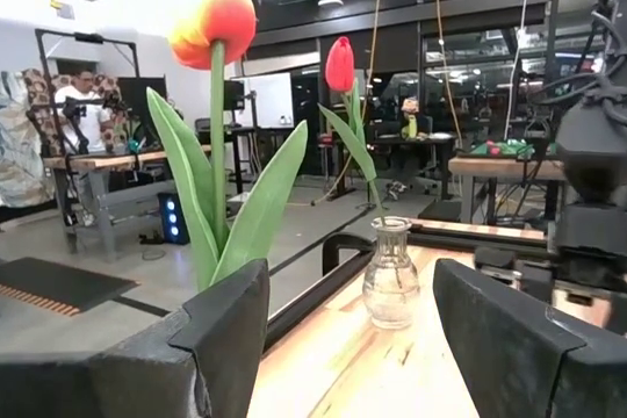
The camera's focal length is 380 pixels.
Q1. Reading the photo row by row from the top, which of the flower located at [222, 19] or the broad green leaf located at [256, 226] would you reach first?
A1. The flower

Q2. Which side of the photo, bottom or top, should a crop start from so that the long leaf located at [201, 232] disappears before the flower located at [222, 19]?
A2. Bottom

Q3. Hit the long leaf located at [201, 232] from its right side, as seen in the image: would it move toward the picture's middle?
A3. No

